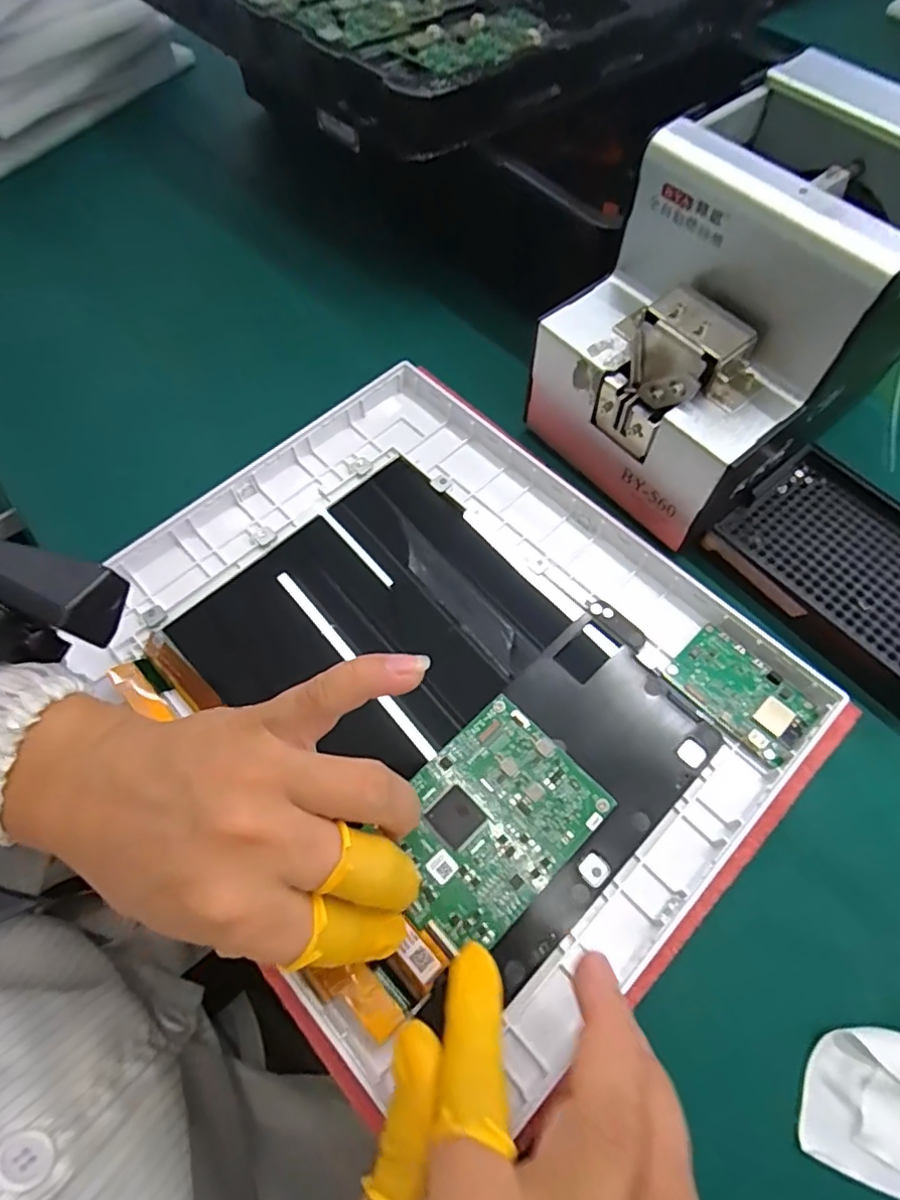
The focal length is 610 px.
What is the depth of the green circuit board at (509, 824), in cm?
26.3
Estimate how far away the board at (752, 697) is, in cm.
29.3
